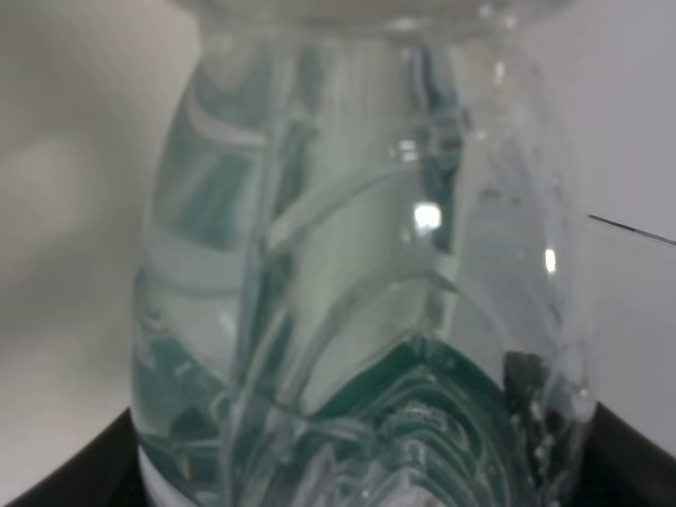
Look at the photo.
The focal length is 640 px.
Measured in 3D, the distance from the spot at (85, 470) to the spot at (648, 476) is 7.4 cm.
Of the spot at (2, 400) and the spot at (614, 55), nearest the camera position is the spot at (2, 400).
The estimated distance from the spot at (625, 459) to the spot at (2, 400) is 25.7 cm.
The spot at (648, 476) appears at a camera distance of 8.2 cm.
Measured from the camera, the farther of the spot at (646, 40) and the spot at (625, 459) is the spot at (646, 40).
Measured from the camera, the spot at (85, 470) is 8.8 cm away.
From the lens, the spot at (144, 480) is about 10.7 cm away.
A string stretched from the spot at (646, 40) to the spot at (144, 480) would measure 34.4 cm.
